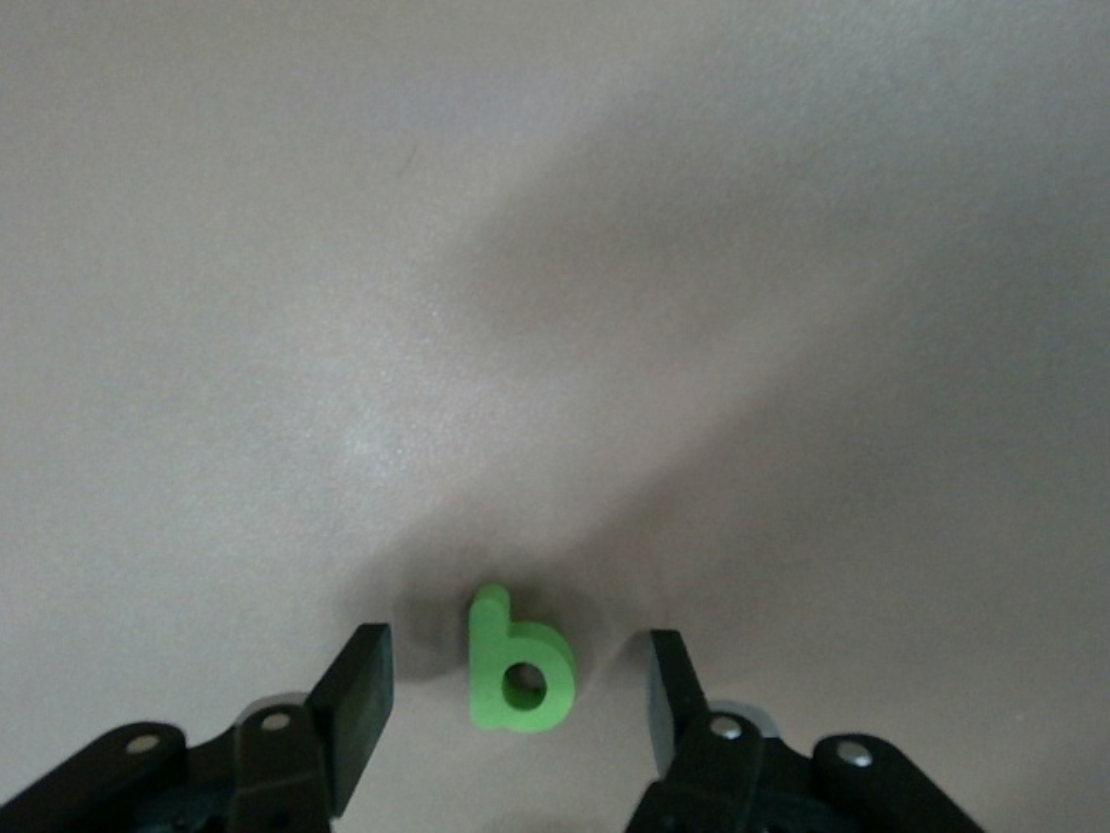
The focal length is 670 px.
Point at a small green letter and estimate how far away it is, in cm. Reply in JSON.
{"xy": [503, 642], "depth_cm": 15.1}
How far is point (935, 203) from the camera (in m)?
0.136
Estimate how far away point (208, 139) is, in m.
0.145
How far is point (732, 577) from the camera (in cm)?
15.2
